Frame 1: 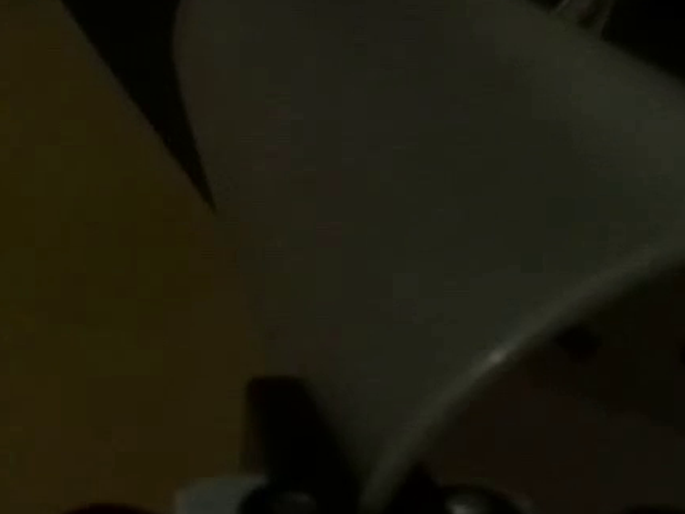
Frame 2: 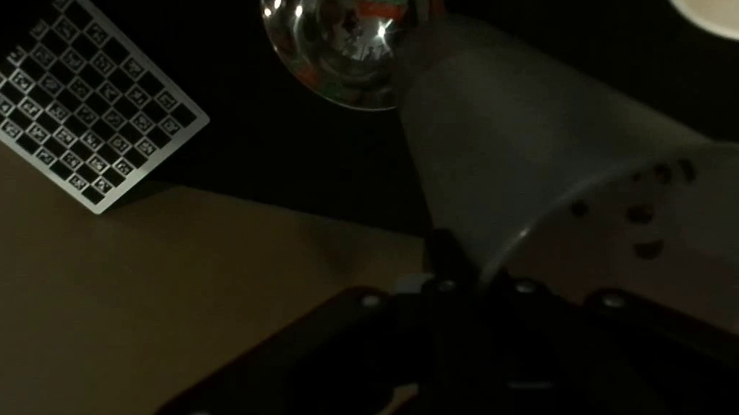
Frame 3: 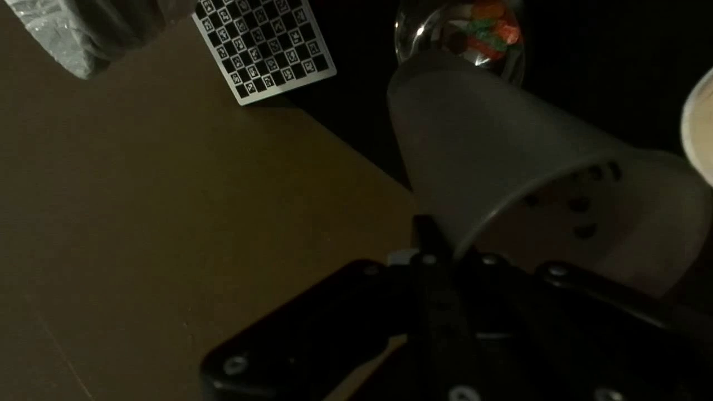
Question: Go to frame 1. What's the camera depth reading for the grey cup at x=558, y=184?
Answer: 147mm

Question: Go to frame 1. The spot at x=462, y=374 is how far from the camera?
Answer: 131mm

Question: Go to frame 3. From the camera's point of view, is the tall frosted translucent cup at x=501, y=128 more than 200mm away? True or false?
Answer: false

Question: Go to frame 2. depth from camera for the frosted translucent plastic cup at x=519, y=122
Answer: 154mm

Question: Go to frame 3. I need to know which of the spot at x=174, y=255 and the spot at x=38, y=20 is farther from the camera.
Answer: the spot at x=174, y=255

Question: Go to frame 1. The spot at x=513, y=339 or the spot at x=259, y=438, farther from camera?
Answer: the spot at x=259, y=438

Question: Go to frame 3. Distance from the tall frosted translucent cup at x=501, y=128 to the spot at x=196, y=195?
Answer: 473mm

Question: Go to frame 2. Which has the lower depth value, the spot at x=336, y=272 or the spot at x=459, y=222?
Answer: the spot at x=459, y=222

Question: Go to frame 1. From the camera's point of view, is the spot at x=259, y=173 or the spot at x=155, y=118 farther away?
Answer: the spot at x=155, y=118

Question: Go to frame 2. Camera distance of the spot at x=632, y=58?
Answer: 344mm

